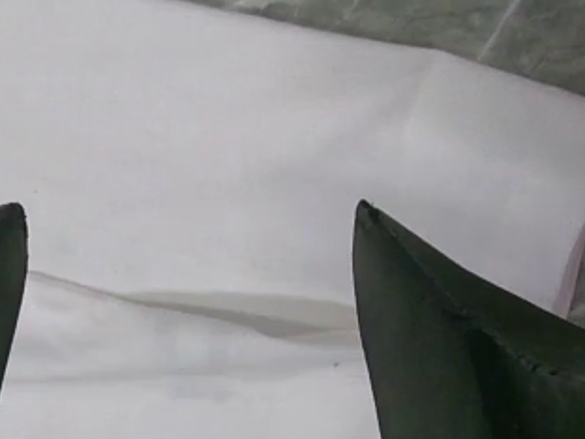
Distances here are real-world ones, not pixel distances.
The distance of the spot at 85,45 from the spot at 115,229 is about 73 millimeters.
In this image, the depth of the spot at 85,45 is roughly 269 millimeters.
From the lens, the spot at 282,203 is about 279 millimeters away.
